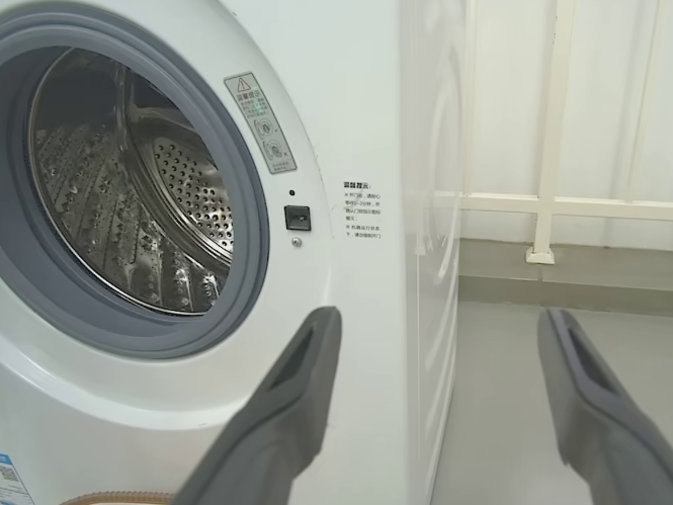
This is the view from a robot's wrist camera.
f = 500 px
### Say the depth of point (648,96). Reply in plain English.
1.034 meters.

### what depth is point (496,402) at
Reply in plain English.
0.853 meters, roughly.

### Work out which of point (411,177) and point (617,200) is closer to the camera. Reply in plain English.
The nearer one is point (411,177).

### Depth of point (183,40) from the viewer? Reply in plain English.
Roughly 0.407 meters.

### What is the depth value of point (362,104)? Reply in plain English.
Looks like 0.364 meters.

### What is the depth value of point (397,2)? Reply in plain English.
Point (397,2) sits about 0.329 meters away.

